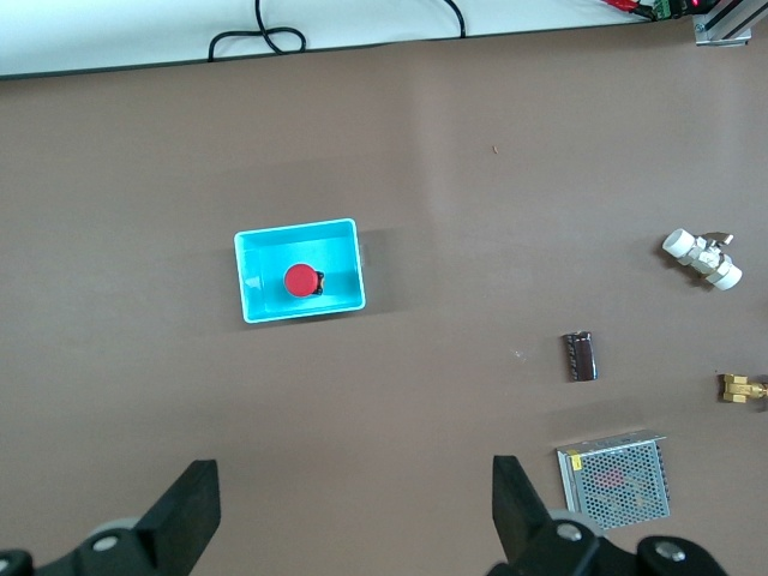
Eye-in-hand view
Check the distance from my fingertips to the red button. No need to be exact. Reply in plain English.
Around 389 mm to the red button.
